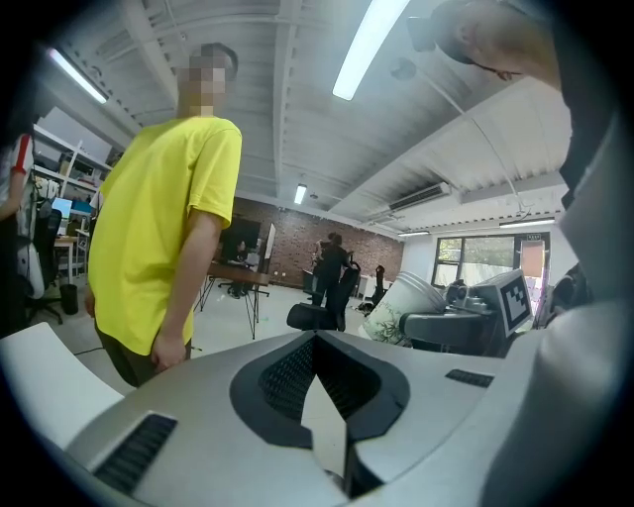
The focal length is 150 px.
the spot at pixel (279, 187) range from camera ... 3.69 meters.
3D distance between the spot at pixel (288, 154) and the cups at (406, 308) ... 3.14 meters.
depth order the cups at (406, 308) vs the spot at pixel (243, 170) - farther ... The spot at pixel (243, 170).
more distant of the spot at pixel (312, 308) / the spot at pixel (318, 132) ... The spot at pixel (318, 132).
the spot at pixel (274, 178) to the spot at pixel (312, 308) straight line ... 3.37 meters.
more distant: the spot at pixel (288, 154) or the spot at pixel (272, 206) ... The spot at pixel (272, 206).
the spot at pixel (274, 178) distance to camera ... 3.44 meters.
